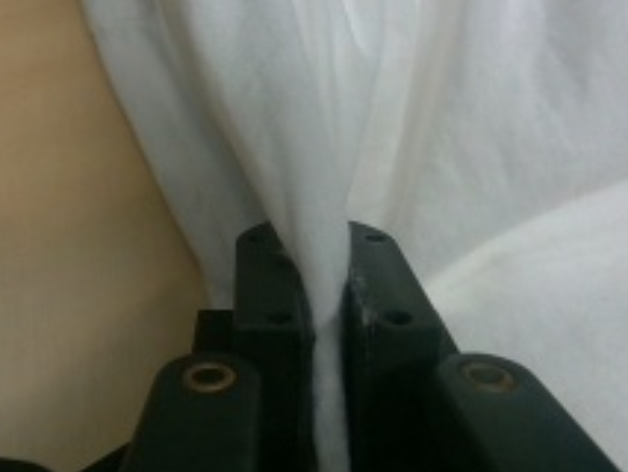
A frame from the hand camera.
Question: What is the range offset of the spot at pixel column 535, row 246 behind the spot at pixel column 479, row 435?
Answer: 0.060 meters

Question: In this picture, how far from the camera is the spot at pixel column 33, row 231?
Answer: 0.112 meters

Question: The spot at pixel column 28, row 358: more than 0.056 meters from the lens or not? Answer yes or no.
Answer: yes

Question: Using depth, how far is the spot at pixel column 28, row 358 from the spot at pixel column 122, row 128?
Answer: 0.042 meters

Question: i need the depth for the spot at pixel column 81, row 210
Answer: 0.115 meters

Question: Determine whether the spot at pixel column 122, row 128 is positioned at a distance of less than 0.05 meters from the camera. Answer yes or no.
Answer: no

